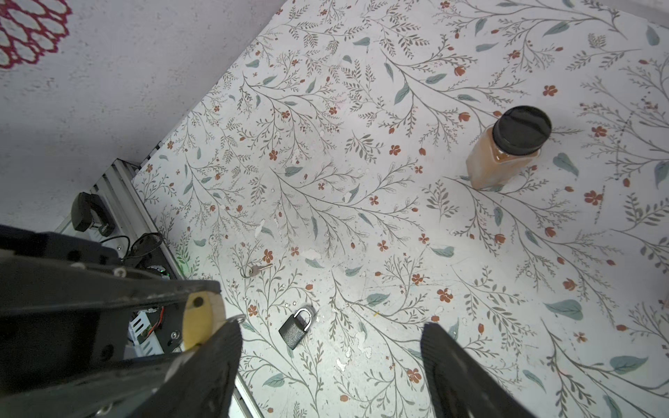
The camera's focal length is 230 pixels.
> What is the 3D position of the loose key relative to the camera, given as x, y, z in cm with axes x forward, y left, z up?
(36.7, 12.1, -9.8)
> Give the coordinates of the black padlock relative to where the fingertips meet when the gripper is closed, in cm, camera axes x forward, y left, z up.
(22.4, 5.1, -10.9)
